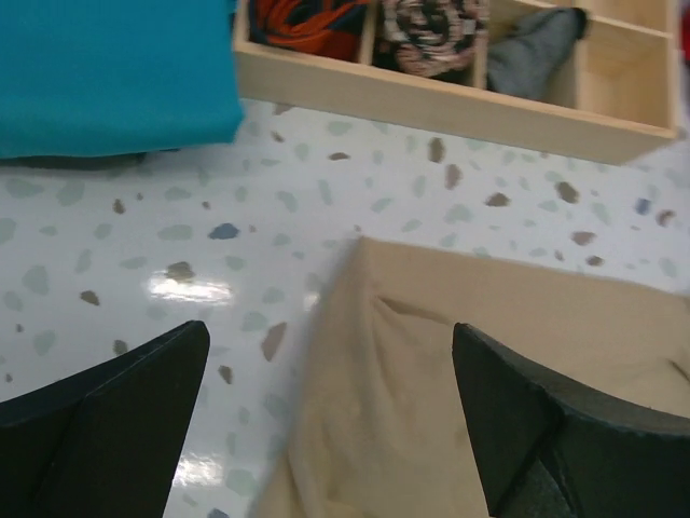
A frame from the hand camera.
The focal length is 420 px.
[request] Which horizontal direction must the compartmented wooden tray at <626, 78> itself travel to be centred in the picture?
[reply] left
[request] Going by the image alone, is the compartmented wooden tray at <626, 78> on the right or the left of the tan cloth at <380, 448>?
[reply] right
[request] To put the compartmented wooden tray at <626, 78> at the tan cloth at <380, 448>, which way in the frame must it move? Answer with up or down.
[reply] down
